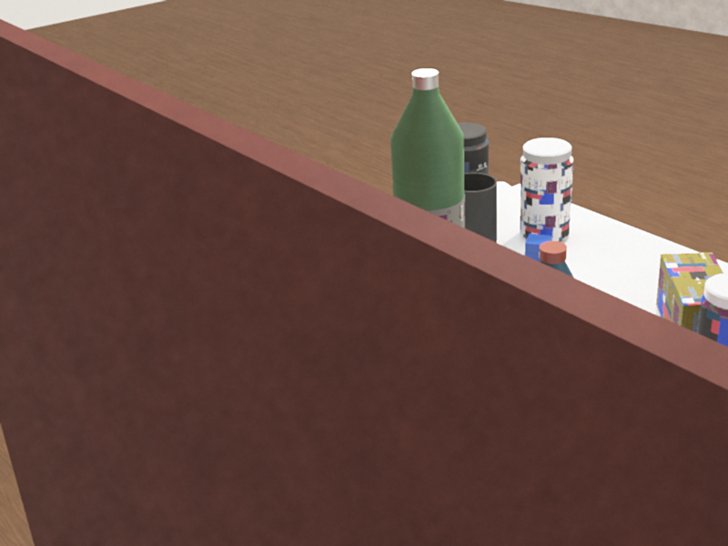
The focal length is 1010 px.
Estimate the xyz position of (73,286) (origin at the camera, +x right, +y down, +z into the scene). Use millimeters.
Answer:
(-229, 10, 795)

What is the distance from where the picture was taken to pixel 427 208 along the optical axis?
1206mm

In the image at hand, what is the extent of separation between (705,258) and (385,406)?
0.872 m

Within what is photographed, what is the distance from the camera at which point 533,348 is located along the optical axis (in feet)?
1.199

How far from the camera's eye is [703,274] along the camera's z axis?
3.929 feet

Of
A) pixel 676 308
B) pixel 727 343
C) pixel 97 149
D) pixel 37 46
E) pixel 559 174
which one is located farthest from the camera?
pixel 559 174

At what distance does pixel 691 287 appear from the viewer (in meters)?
1.172

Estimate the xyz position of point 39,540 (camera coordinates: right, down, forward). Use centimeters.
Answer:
(-41.1, 33.8, 127.6)

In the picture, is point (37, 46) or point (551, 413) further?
point (37, 46)

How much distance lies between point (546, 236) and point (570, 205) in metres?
0.069

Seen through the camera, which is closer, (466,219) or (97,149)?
(97,149)

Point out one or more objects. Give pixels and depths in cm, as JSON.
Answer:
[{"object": "jar", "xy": [546, 188], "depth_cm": 140.5}]

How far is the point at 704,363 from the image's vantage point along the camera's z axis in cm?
31.2

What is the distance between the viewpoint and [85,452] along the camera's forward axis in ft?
3.087

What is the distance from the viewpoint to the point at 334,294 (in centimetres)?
46.8

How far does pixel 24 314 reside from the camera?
0.951 m

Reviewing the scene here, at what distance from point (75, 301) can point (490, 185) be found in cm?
78.5

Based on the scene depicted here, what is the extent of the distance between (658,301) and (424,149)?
0.364m
